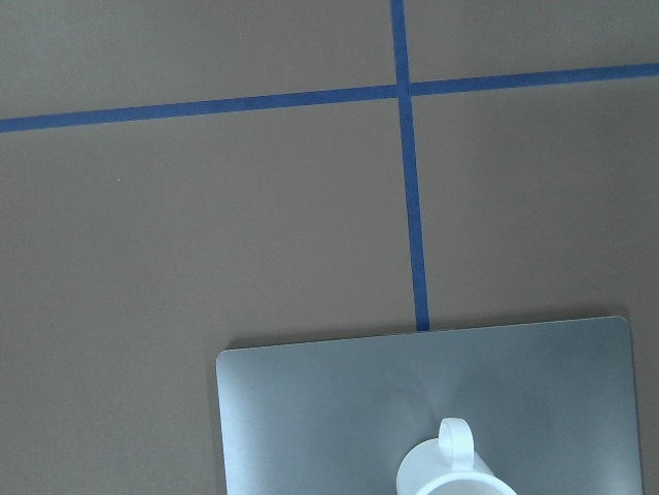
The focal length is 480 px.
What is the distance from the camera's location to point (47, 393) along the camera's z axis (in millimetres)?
364

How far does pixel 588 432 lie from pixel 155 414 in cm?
32.0

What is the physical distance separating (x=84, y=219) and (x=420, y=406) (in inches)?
11.35

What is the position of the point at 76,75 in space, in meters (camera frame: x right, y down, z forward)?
(-0.193, -0.133, 0.365)

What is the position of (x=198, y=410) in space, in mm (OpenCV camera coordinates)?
(-99, 121, 362)

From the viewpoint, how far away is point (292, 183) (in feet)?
1.186

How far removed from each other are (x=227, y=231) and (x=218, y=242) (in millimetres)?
11

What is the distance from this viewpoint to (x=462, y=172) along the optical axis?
0.359m

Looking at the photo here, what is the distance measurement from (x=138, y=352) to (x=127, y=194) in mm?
120

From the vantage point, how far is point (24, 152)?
365 mm

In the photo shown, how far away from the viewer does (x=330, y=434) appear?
0.352 meters

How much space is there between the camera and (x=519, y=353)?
0.349m

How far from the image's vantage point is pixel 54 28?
0.366 metres

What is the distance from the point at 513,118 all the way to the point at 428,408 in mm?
224

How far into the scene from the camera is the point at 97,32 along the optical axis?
0.365 metres

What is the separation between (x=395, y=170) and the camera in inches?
14.17

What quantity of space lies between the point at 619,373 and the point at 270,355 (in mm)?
255

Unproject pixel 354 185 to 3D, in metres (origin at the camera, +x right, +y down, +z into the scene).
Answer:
(0.019, -0.049, 0.360)
